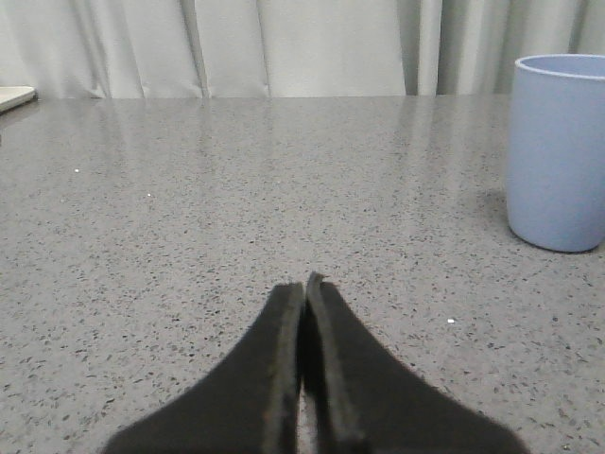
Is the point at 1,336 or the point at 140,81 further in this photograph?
the point at 140,81

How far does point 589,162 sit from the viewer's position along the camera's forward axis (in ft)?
0.806

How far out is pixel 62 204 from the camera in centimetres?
35.9

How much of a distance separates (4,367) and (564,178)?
293 mm

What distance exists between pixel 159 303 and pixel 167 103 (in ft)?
1.520

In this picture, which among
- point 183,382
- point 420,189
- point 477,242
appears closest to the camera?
point 183,382

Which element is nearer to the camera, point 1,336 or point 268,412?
point 268,412

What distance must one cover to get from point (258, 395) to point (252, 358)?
0.041 ft

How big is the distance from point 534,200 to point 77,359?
257 millimetres

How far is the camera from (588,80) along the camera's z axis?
226mm

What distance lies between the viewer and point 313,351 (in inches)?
3.80

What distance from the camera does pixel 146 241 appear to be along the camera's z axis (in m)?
0.303

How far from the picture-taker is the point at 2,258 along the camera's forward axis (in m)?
0.289

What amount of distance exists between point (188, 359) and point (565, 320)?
18.0 cm

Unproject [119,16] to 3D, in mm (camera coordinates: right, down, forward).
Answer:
(-248, -256, 631)

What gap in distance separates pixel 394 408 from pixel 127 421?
15.0cm

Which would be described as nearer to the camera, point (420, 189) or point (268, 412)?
point (268, 412)

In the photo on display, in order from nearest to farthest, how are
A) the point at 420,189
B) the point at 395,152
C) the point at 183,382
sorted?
the point at 183,382 < the point at 420,189 < the point at 395,152

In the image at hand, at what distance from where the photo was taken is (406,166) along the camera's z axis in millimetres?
414

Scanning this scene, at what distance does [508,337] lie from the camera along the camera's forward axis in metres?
0.216

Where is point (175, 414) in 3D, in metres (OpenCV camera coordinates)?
(-0.017, 0.028, 0.063)

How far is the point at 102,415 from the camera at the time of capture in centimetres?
18.2

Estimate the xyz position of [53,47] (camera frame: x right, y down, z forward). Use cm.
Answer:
(-34.8, -22.0, 65.1)
